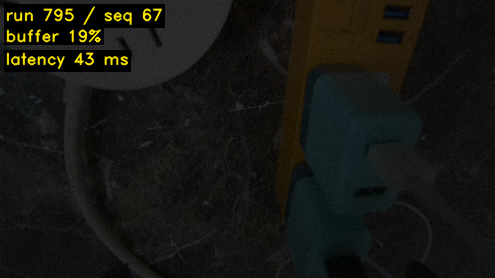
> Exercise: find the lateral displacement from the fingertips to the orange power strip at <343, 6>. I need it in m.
right 0.032 m
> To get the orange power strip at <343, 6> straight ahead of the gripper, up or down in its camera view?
up
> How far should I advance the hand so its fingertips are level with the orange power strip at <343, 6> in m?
~0.056 m
